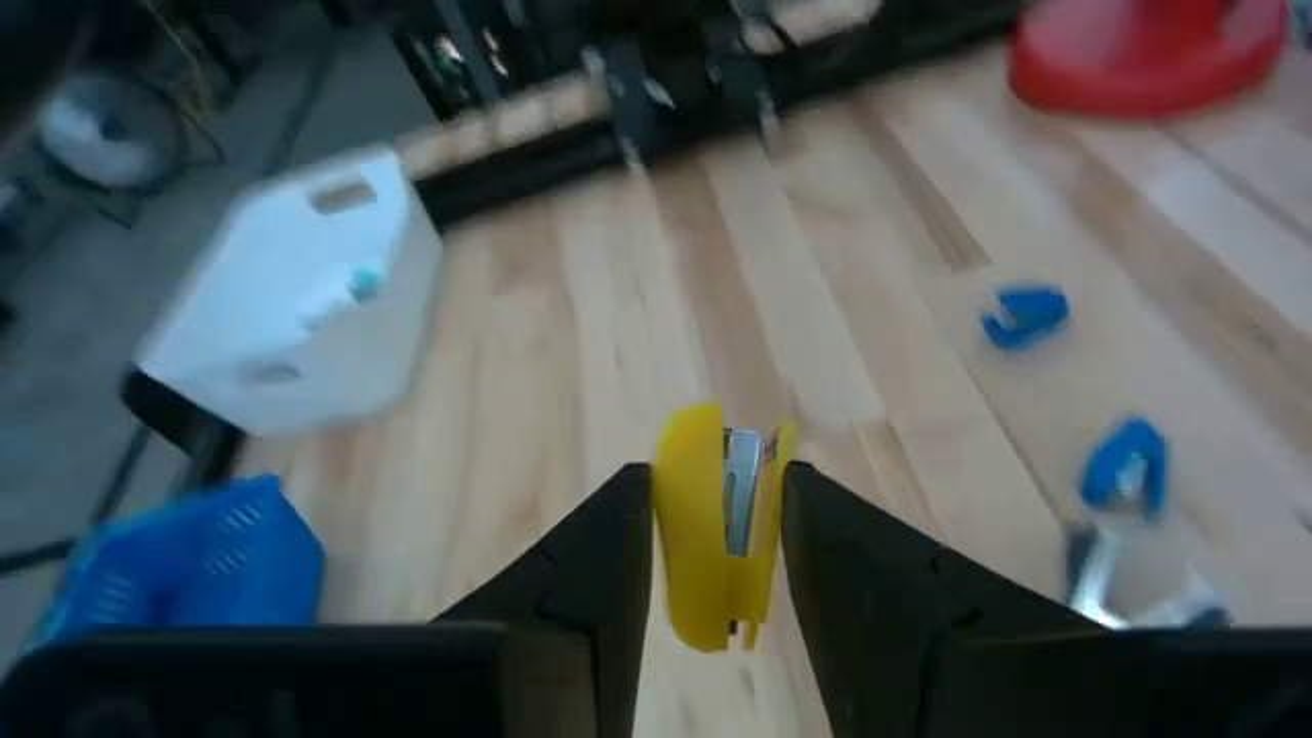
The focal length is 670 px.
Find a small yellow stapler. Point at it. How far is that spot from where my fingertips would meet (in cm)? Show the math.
Where the fingertips would meet: pixel (722, 491), depth ≈ 11.0 cm
Small yellow stapler: pixel (716, 527), depth ≈ 10.2 cm
Ahead = object depth − fingertip depth = 10.2 − 11.0 = -0.8 cm
Right of the fingertips ≈ -0.1 cm
Down from the fingertips ≈ 0.4 cm
Distance = √(ahead² + right² + down²) = √((-0.8)² + (-0.1)² + 0.4²) = 0.9 cm
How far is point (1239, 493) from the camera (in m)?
0.26
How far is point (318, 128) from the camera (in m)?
3.06
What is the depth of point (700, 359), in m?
0.38
